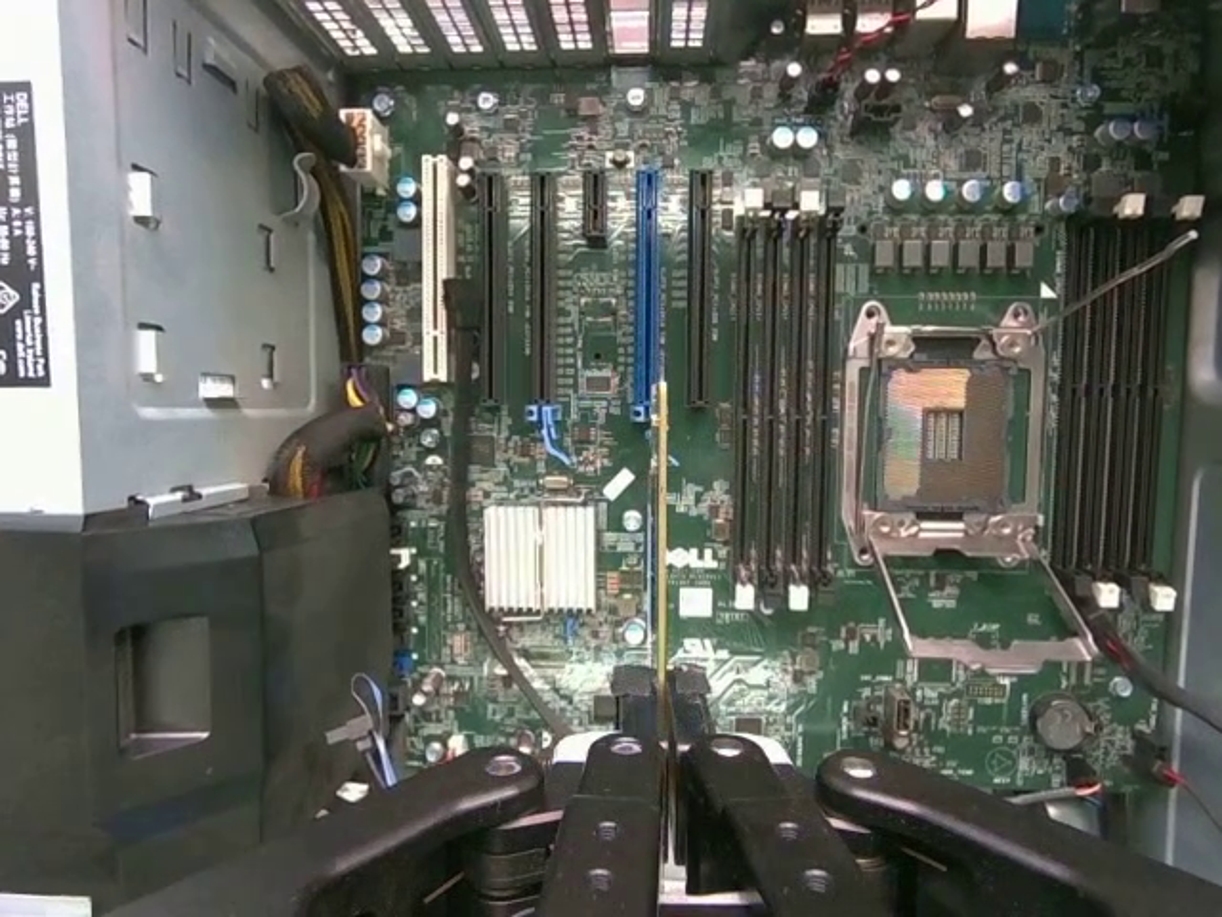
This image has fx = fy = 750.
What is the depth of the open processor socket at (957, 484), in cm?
28.9
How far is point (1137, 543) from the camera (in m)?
0.29
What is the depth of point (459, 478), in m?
0.30
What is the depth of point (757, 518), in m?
0.30
